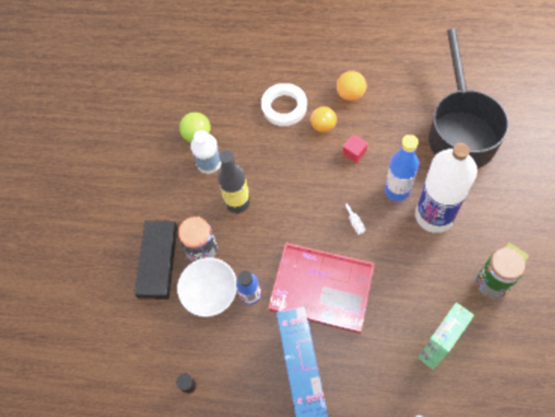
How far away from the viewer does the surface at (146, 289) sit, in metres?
About 1.43 m from the camera.

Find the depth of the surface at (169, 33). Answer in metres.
I'd estimate 1.76 m.

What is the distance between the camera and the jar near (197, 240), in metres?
I'd say 1.38 m.

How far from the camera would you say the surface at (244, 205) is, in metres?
Depth: 1.51 m.

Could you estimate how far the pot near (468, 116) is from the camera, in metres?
It's about 1.60 m away.

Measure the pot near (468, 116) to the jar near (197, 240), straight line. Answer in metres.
That's roughly 0.75 m.

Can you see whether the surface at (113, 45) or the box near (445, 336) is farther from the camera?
the surface at (113, 45)

